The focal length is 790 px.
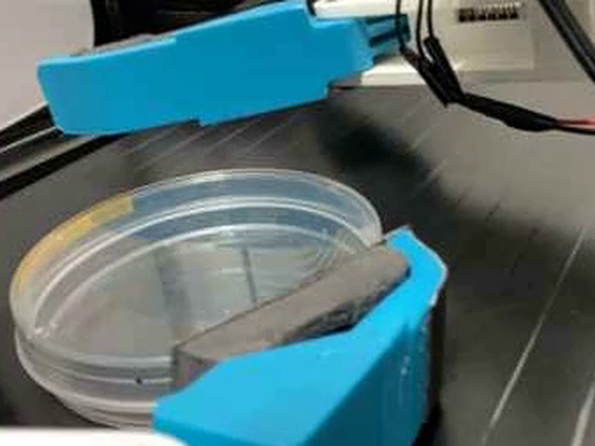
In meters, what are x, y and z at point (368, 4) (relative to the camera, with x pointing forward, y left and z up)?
(0.220, -0.020, 0.061)

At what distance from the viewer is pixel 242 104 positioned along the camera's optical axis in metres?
0.229

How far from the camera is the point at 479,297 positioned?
19.2 cm

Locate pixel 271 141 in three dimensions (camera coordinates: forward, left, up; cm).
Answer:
(28.9, 0.9, 2.9)

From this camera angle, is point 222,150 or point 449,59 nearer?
point 449,59

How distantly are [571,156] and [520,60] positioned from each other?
0.065m

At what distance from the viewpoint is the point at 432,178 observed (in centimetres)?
25.2

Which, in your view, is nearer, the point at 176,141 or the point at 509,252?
the point at 509,252

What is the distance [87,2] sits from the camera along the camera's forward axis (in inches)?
13.98

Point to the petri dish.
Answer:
[138, 289]

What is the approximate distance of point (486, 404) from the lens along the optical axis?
160 millimetres

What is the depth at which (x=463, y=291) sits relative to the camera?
0.195m

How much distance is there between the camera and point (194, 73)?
226mm

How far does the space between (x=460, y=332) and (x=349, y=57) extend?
85 millimetres

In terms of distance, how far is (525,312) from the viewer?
18.5cm

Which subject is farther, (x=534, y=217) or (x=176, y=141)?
(x=176, y=141)

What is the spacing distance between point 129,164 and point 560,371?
17.1 centimetres

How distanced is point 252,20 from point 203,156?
74 millimetres
